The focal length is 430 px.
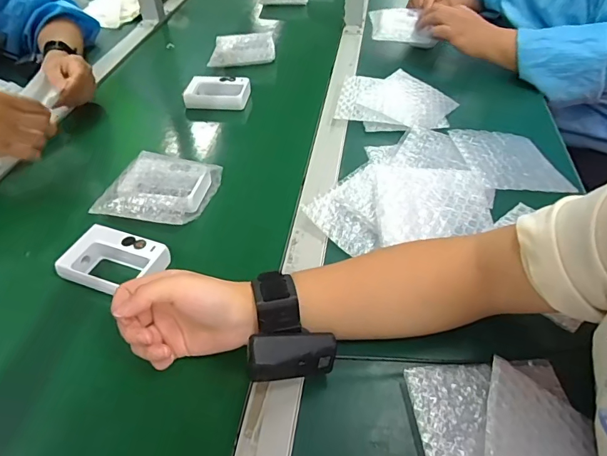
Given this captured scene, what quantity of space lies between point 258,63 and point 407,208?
0.455 meters

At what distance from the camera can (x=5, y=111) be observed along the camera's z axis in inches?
18.48

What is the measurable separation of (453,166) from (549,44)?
0.299 metres

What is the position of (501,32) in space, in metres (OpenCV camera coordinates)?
(0.311, -0.306, 0.678)

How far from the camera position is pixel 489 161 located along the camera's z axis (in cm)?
52.2

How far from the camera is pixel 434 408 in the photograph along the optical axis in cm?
33.2

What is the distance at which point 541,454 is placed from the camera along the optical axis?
0.943 ft

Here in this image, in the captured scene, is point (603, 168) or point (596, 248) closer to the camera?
point (596, 248)

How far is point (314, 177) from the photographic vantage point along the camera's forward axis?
57.7 centimetres

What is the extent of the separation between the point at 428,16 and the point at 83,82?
553 millimetres

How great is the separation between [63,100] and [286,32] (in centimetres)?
53.9

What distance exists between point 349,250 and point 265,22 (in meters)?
0.736

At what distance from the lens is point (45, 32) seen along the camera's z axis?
78.2cm

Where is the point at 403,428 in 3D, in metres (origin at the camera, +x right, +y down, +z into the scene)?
(0.080, 0.161, 0.347)

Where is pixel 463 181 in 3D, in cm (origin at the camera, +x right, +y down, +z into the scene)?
(17.9, -5.2, 48.3)

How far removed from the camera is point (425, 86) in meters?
0.655

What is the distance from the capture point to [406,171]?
0.488m

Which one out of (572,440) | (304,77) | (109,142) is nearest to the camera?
(572,440)

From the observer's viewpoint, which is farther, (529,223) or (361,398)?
(361,398)

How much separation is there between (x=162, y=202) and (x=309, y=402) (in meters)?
0.271

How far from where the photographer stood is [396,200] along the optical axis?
1.504 ft

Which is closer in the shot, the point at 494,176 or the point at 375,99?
the point at 494,176

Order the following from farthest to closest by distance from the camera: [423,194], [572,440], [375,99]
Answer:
[375,99] > [423,194] > [572,440]
